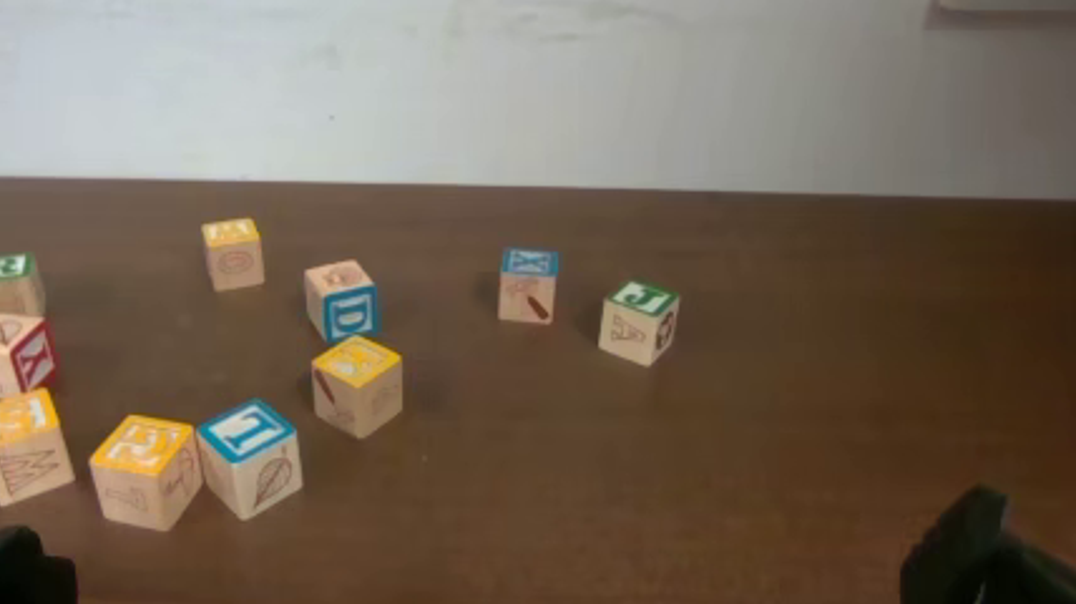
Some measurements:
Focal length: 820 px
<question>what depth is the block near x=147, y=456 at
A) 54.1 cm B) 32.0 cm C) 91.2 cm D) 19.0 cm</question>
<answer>B)</answer>
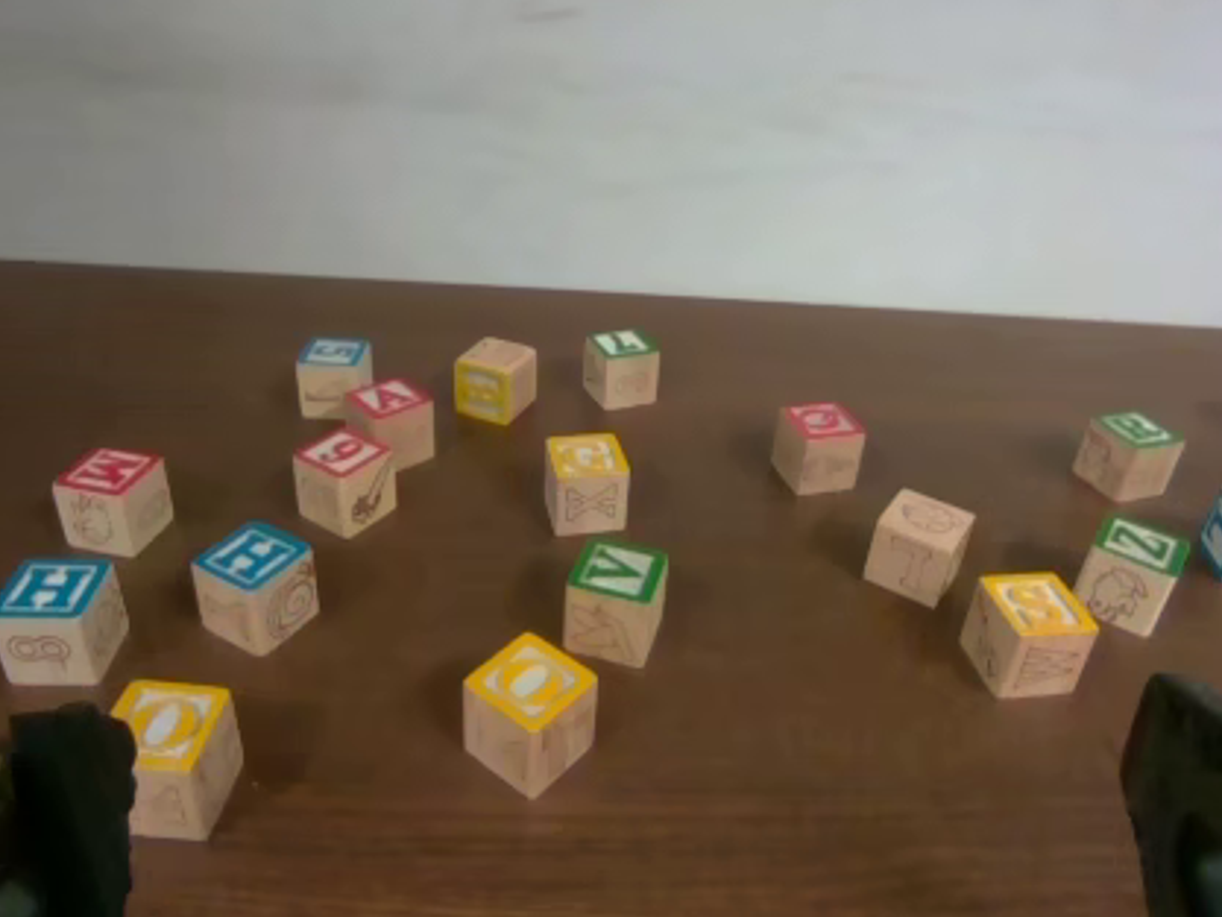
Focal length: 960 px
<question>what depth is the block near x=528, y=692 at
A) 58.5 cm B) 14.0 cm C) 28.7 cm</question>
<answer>C)</answer>
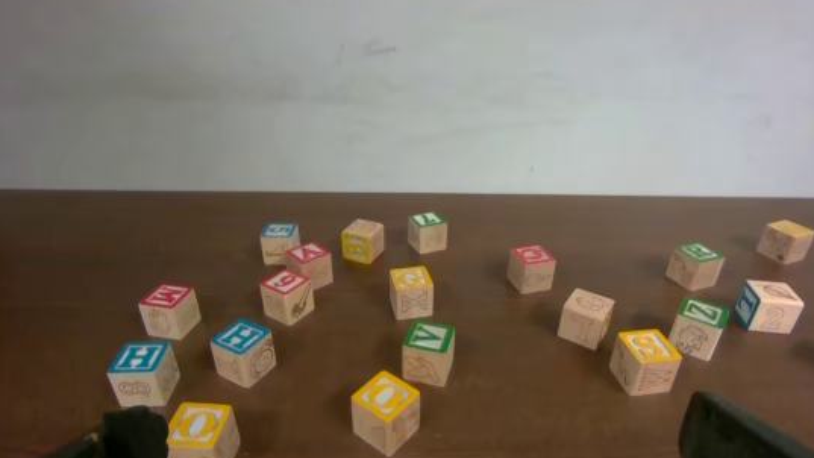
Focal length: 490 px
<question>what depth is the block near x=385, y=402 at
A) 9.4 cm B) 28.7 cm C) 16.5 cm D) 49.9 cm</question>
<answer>B)</answer>
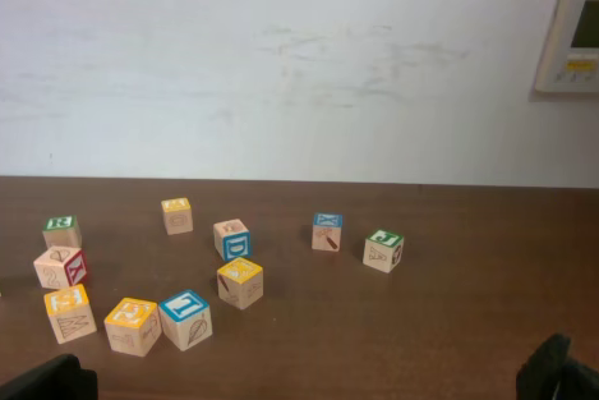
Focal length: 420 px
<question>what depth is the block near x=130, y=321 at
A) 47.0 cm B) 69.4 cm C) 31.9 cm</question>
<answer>C)</answer>
